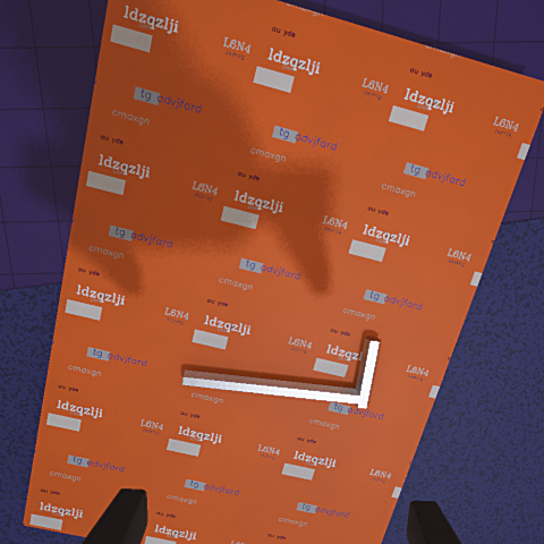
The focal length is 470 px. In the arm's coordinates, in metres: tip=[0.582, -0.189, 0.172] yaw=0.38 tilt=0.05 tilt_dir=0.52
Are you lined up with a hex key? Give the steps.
Hex key: at (298, 388)
Spot straight below the gripper: (273, 371)
Error right in the image ≈ 0.011 m
Error up in the image ≈ -0.005 m
Image right, in the arm's axes = (cos(yaw), sin(yaw)) = (cos(0.38), sin(0.38)) = (0.929, 0.371)
Image up, in the arm's axes = (-sin(yaw), cos(yaw)) = (-0.371, 0.929)
Move = error right × image right + error up × image up = 0.011 × (0.929, 0.371) + (-0.005) × (-0.371, 0.929) = (0.012, -0.001) m
New position = tip + move = (0.582, -0.189) + (0.012, -0.001) = (0.594, -0.190) m
Distance to move = √(0.012² + (-0.001)²) = 0.012 m
Lined up (within 0.02 m)? 0.012 < 0.02, so yes
